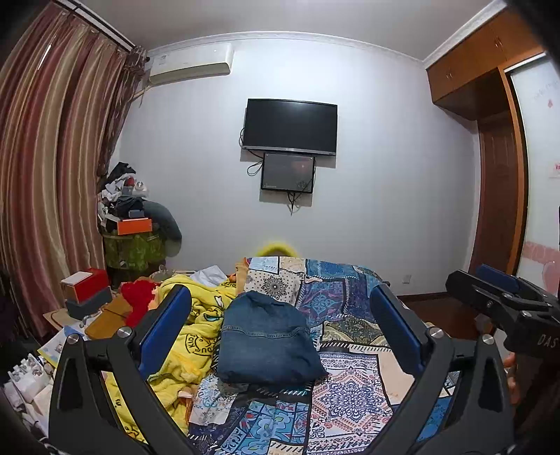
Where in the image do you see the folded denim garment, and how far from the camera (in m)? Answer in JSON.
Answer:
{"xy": [267, 344], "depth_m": 0.445}

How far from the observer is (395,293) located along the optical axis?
1.783 meters

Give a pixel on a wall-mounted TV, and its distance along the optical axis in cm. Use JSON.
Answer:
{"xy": [291, 125], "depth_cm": 152.0}

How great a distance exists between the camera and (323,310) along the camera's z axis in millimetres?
710

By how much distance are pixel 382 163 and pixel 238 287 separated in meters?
1.510

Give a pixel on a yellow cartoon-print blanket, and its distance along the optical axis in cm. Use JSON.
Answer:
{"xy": [195, 336], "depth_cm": 49.3}

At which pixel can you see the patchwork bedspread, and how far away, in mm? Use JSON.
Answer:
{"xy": [347, 392], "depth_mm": 339}

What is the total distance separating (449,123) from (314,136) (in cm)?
153.1

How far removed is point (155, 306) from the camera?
0.549 m

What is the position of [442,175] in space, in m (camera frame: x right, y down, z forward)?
(1.554, -0.487, 1.595)

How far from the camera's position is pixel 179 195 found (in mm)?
1676

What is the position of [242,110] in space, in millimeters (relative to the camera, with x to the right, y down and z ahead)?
(-314, -945, 1568)

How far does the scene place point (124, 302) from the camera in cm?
64.2

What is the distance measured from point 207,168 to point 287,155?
2.170ft

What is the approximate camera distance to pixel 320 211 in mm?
1679

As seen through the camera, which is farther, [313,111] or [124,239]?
[313,111]

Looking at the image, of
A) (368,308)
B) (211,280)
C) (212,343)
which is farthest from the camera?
(211,280)

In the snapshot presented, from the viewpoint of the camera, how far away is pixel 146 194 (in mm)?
1499

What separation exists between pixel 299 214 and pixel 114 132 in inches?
75.17

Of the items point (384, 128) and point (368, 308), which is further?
point (384, 128)

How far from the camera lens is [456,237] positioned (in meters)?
1.683
